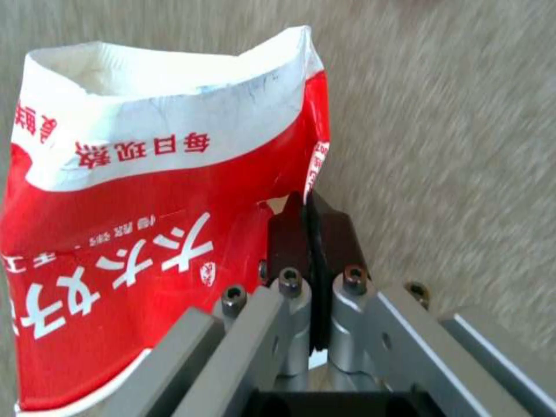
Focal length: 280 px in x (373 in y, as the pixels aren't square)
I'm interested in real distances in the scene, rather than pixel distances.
A straight line from point (468, 55) to point (351, 25) would be 3.1 inches long.
Of the two, point (230, 218) and point (392, 73), the one nearest the camera is point (230, 218).
Point (437, 88) appears at a camera distance of 7.3 inches.
The depth at point (338, 33) is 7.5 inches.
In camera coordinates, point (178, 28) has a depth of 7.9 inches.
Relative to the camera, point (351, 25) sits at a depth of 7.5 inches.
From point (178, 28) to point (338, 33) it is 4.5 inches.
